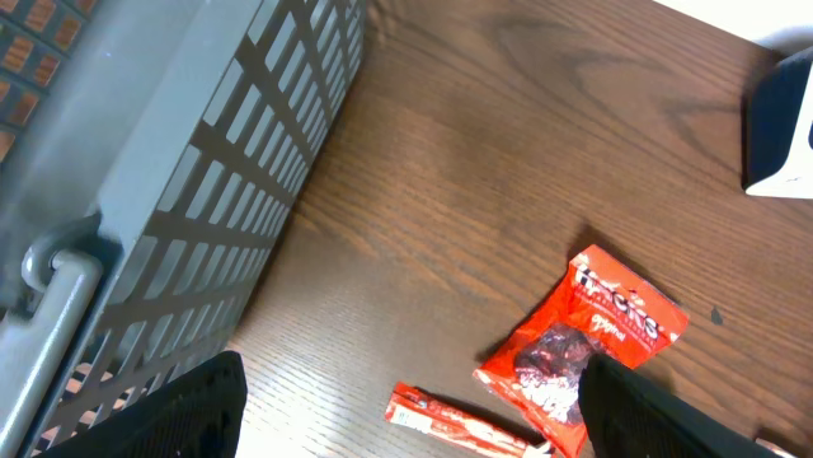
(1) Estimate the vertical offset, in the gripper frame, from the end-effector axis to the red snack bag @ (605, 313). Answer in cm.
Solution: 14.5 down
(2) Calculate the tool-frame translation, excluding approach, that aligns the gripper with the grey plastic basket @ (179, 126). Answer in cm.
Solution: 6.6 left, 4.6 up
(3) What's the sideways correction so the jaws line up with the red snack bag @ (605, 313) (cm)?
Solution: 16.6 right
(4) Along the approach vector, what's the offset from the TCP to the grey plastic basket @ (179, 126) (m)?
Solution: 0.050
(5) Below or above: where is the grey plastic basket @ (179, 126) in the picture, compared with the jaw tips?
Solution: above
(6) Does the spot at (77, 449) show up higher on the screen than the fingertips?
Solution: no
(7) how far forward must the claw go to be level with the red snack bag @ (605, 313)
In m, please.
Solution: 0.211
